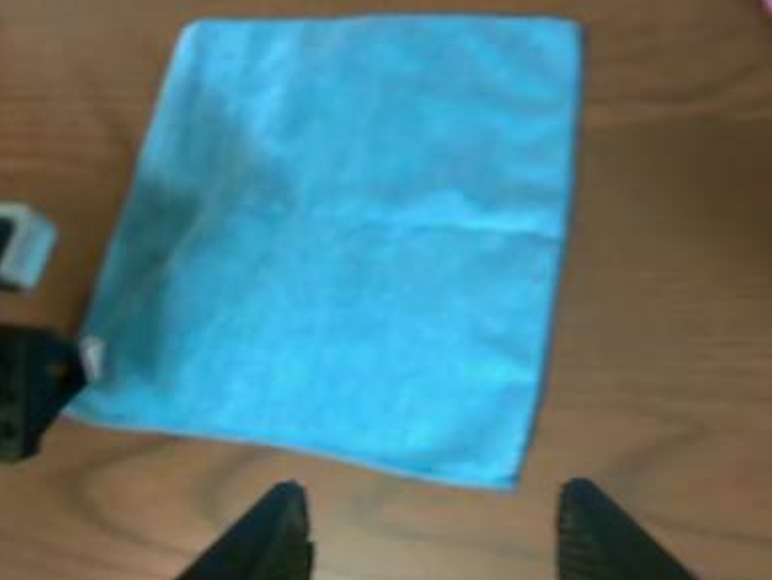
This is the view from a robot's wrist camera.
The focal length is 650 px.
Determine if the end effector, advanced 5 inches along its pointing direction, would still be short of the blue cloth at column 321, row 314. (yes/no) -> Yes
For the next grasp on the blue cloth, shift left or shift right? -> Confirmed: left.
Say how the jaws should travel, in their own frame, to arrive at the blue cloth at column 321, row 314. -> It's 2.6 inches left, 4.2 inches down and 11.2 inches forward in the gripper's frame.
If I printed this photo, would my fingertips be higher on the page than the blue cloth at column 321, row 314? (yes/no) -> No.
